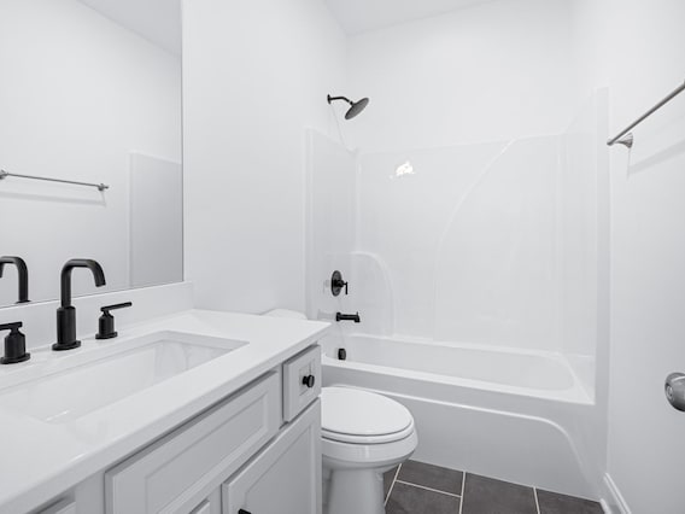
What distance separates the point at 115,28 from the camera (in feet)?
3.50

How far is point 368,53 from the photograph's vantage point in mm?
2779

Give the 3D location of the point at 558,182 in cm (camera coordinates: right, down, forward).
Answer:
(133, -46, 235)

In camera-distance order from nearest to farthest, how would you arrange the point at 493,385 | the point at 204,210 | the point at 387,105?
the point at 204,210
the point at 493,385
the point at 387,105

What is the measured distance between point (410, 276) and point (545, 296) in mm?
846

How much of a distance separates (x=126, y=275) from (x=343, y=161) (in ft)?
5.87

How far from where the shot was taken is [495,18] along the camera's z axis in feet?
8.05

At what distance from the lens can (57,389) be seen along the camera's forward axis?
75 cm

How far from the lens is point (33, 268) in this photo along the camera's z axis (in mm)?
869

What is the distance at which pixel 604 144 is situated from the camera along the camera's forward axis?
1.69 m

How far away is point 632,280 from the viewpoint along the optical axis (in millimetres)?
1452

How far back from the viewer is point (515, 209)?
7.99ft

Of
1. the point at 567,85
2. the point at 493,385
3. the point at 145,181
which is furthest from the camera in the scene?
the point at 567,85

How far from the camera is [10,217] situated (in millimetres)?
823

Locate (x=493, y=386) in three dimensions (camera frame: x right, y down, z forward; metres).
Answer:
(0.73, 0.63, 1.83)

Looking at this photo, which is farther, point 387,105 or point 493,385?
point 387,105

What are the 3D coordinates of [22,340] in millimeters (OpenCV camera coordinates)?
(-692, 181, 770)

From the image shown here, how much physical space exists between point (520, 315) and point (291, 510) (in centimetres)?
197

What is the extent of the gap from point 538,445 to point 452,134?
1908 millimetres

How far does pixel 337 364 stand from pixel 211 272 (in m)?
0.95

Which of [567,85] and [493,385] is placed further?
[567,85]

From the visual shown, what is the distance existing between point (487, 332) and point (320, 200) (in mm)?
1394

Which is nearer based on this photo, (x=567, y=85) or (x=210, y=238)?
(x=210, y=238)
